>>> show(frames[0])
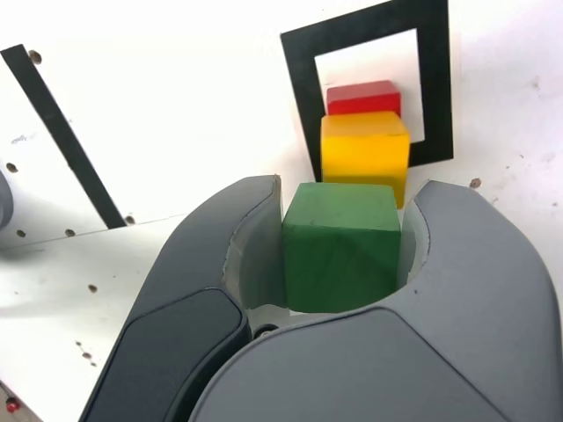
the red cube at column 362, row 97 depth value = 191 mm
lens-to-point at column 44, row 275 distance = 345 mm
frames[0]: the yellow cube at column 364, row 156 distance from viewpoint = 161 mm
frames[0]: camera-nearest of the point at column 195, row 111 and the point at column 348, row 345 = the point at column 348, row 345
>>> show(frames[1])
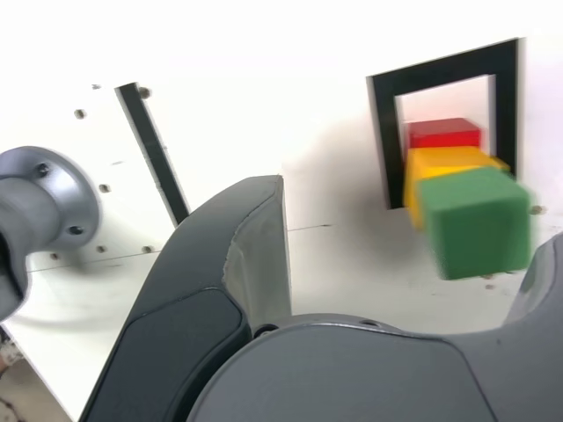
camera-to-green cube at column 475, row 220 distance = 156 mm
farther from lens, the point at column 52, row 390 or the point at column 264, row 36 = the point at column 52, row 390
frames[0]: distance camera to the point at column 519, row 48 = 202 mm
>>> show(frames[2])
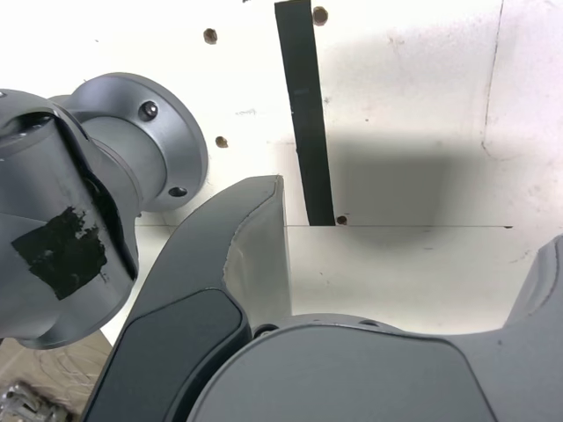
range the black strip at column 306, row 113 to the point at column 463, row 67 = 90 mm
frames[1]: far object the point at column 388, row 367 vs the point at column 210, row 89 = the point at column 210, row 89
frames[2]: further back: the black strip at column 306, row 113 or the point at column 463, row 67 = the black strip at column 306, row 113
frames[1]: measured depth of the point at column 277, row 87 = 255 mm
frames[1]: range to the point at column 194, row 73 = 259 mm
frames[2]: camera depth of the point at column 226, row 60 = 206 mm
